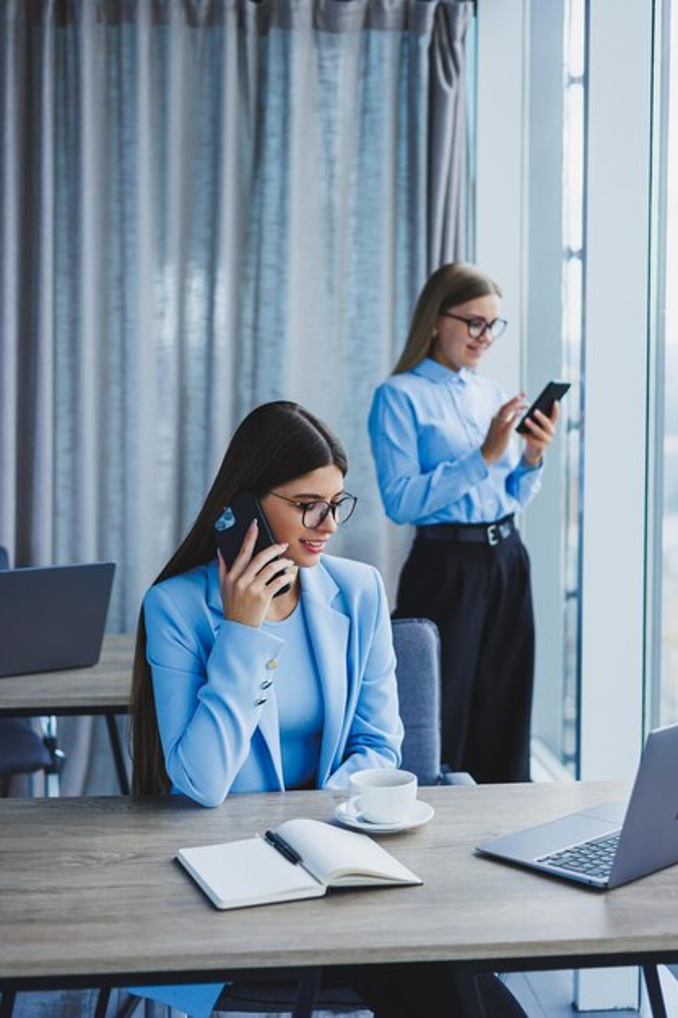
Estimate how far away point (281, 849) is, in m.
1.474
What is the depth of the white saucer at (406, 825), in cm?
157.8
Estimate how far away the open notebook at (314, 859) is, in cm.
140.7
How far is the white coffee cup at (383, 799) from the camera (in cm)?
156.4
